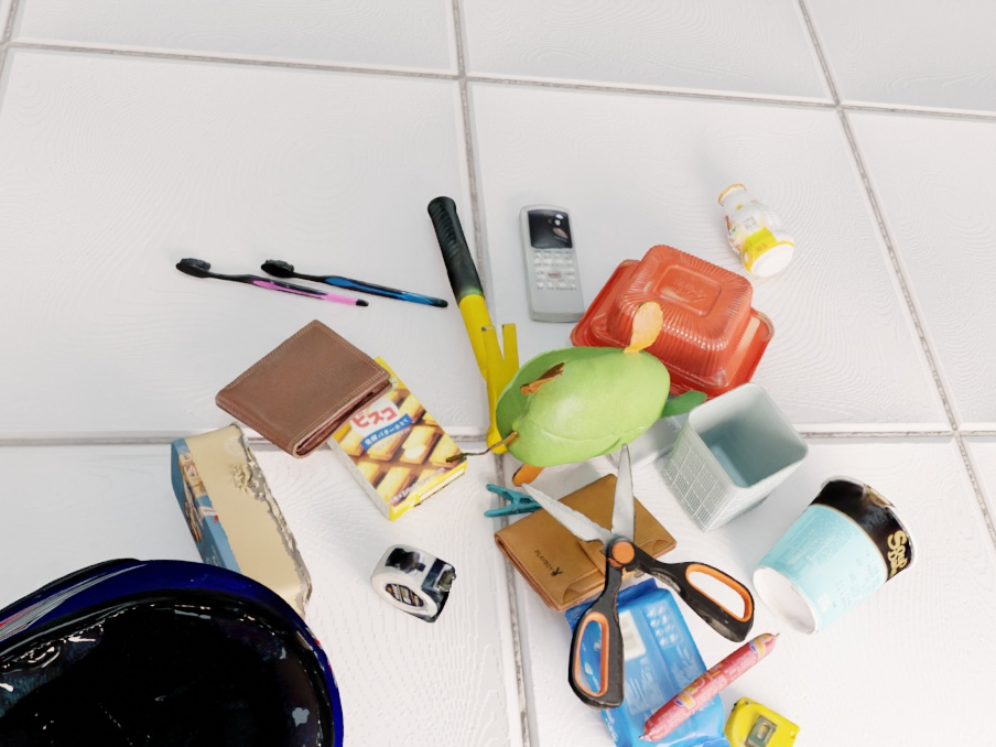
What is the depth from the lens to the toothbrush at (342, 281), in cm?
102.4
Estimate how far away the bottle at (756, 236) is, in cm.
114.4
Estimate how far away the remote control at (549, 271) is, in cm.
108.6
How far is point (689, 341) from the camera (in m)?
0.995
